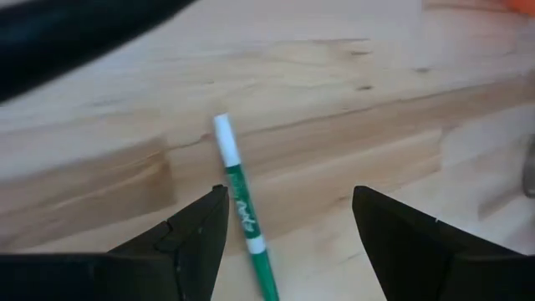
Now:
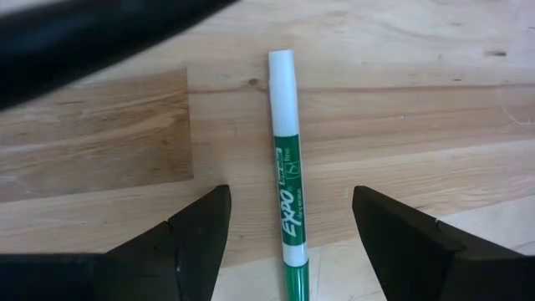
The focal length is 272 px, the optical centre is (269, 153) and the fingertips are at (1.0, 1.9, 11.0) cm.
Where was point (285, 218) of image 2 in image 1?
[243, 220]
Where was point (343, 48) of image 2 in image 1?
[259, 105]
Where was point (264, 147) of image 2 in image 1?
[219, 175]
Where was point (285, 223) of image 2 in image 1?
[244, 224]
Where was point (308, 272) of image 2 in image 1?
[268, 257]
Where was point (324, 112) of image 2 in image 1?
[254, 146]
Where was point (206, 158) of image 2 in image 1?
[183, 189]
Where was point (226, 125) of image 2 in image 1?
[194, 166]
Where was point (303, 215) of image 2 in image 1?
[255, 215]
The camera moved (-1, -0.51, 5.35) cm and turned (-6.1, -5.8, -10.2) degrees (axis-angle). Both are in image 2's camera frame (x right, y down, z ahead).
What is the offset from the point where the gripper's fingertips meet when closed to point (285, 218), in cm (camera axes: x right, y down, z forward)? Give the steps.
In image 1: (243, 220)
Lens distortion: small
Without the rotation = (243, 220) rotated by (6.1, 5.8, 10.2) degrees = (262, 187)
Parallax in y = 187 - 218 = -31 px
Pixels from centre = 187 - 153 = 34 px
Depth = (focal length * move down - pixels from centre * move ahead) / parallax = (272 * (-0.51) - 34 * 5.35) / (-31) = (-138.72 - 181.9) / (-31) = -320.62 / (-31) = 10.3 cm
Right of the camera = (x - centre x) * depth / focal length = (285 - 269) * 10.3 / 272 = 0.6 cm
Down from the camera = (y - centre y) * depth / focal length = (218 - 153) * 10.3 / 272 = 2.5 cm
From the fingertips = (right, down, depth) - fingertips = (0.6, 2.5, 10.3) - (1.0, 1.9, 11.0) = (-0.4, 0.6, -0.7) cm
Between the fingers? yes
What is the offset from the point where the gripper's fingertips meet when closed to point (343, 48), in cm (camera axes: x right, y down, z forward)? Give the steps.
In image 1: (259, 105)
Lens distortion: small
Without the rotation = (259, 105) rotated by (6.1, 5.8, 10.2) degrees = (298, 76)
Parallax in x = 298 - 343 = -45 px
Pixels from centre = 298 - 269 = 29 px
Depth = (focal length * move right - pixels from centre * move ahead) / parallax = (272 * (-1) - 29 * 5.35) / (-45) = (-272 - 155.15) / (-45) = -427.15 / (-45) = 9.5 cm
Right of the camera = (x - centre x) * depth / focal length = (343 - 269) * 9.5 / 272 = 2.6 cm
Down from the camera = (y - centre y) * depth / focal length = (48 - 153) * 9.5 / 272 = -3.7 cm
From the fingertips = (right, down, depth) - fingertips = (2.6, -3.7, 9.5) - (1.0, 1.9, 11.0) = (1.6, -5.6, -1.5) cm
Between the fingers? no
